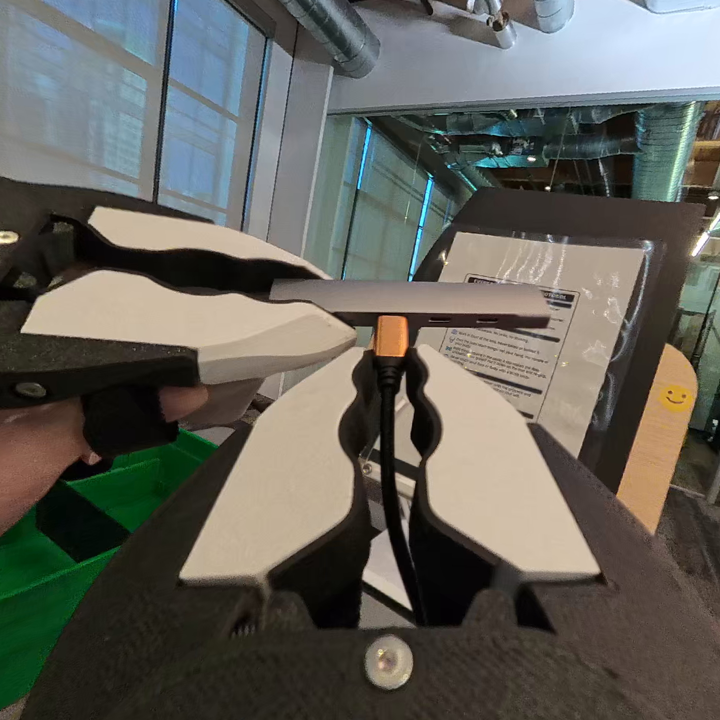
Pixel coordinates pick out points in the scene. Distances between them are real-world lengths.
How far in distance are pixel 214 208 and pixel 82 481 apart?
318.2cm

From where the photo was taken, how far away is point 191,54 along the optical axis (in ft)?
9.61

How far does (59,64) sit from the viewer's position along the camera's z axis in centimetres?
241.2

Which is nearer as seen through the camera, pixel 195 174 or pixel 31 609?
pixel 31 609

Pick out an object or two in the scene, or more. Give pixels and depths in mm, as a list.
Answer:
- orange usb-c plug (391,335): 141 mm

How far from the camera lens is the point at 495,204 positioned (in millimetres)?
563

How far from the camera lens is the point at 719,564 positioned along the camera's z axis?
6.638 ft

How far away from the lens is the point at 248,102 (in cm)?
333.0

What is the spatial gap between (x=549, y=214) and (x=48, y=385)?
547 mm

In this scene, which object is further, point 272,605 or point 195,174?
point 195,174

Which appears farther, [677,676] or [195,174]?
[195,174]

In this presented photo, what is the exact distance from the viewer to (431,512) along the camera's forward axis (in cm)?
7.2

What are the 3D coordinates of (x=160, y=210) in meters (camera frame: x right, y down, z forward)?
(-0.075, -0.056, 0.166)

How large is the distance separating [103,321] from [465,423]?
100 mm

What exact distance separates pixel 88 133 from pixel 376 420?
9.831ft

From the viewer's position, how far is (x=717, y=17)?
1990 millimetres

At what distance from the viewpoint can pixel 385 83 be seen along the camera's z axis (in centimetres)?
310.5

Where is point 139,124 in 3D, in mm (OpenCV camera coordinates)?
(-1362, -1476, 2777)
